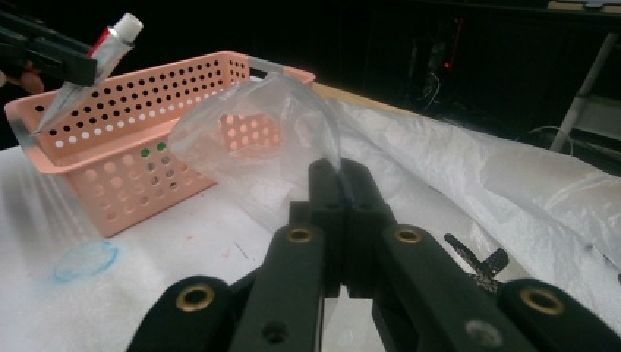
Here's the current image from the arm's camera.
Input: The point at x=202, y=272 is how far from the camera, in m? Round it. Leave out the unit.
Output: 0.25
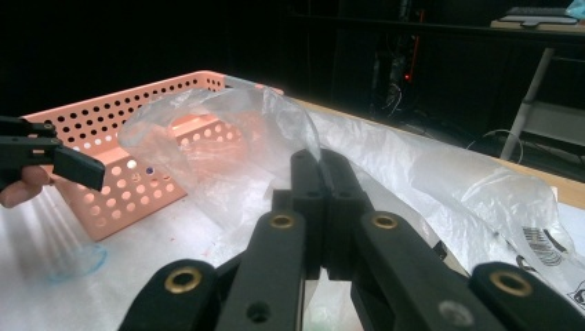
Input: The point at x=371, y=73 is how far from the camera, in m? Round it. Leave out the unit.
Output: 1.72
